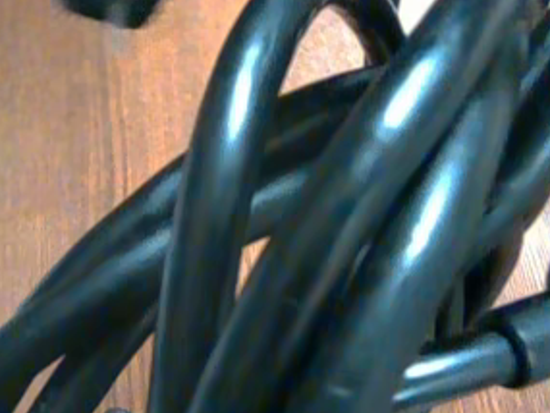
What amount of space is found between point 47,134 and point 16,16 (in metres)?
0.118

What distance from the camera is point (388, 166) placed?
0.215ft

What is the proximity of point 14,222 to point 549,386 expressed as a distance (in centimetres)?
32.1

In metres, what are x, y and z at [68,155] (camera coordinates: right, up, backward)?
(-0.139, 0.035, -0.408)

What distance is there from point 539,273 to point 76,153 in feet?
0.913

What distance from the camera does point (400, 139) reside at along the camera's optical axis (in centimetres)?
6.6

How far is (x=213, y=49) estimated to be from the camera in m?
0.398

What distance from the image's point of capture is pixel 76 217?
0.389 metres

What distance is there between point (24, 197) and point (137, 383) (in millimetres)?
156

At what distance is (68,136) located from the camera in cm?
41.3

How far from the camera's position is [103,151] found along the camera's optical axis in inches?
15.70

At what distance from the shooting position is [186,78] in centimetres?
39.7

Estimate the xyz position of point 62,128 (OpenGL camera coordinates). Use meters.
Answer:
(-0.146, 0.054, -0.416)

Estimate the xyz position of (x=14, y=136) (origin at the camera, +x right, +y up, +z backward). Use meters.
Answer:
(-0.186, 0.051, -0.428)

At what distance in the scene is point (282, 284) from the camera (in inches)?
2.49

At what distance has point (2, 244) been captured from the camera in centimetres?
40.1
